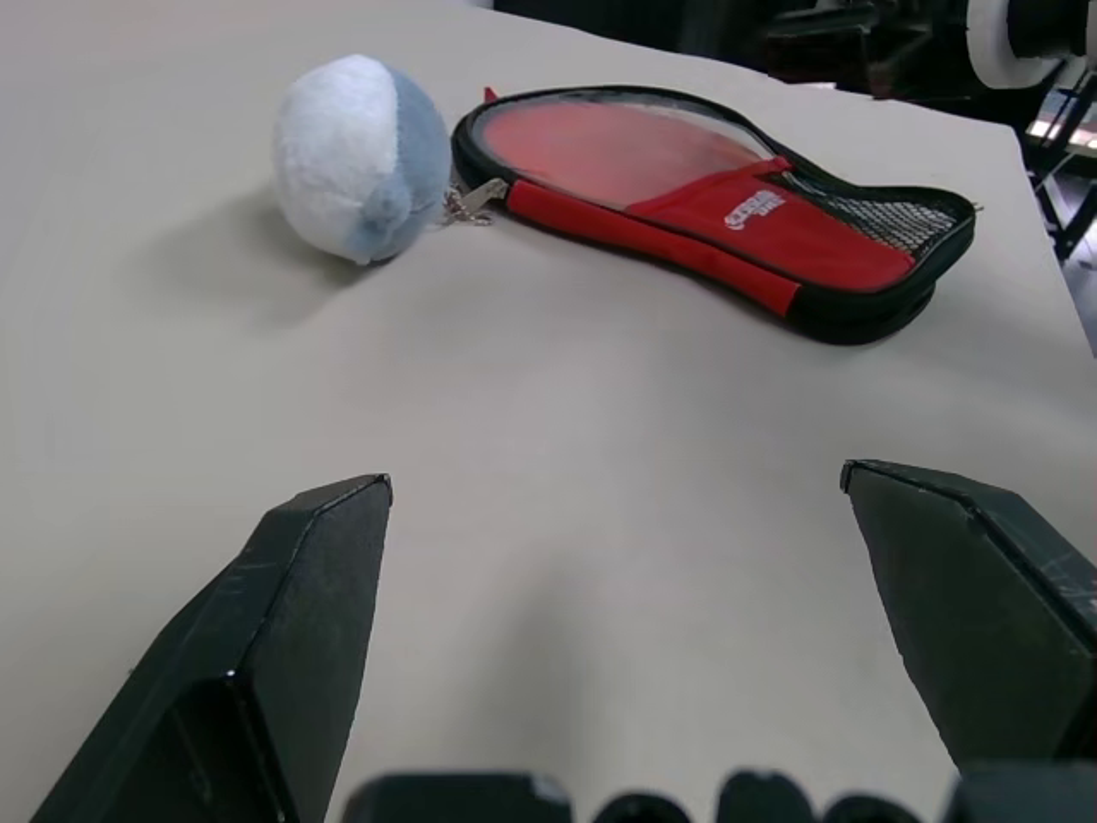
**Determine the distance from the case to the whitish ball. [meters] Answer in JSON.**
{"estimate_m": 0.164}

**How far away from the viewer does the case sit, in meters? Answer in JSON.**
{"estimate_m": 0.308}

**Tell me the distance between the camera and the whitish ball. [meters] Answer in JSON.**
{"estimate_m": 0.228}

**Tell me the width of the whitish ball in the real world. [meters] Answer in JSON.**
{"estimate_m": 0.067}

